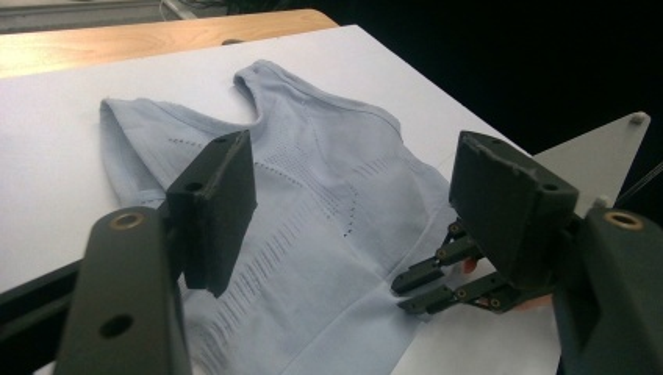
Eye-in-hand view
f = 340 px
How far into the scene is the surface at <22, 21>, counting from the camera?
127.5 cm or so.
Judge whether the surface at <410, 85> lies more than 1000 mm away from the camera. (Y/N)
N
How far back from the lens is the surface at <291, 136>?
37.0 cm, roughly.
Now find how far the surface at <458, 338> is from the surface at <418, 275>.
I'd say 6.9 cm.
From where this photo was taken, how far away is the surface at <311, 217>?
About 30.8 cm from the camera.
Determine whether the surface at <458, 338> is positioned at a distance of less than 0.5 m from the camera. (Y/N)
Y
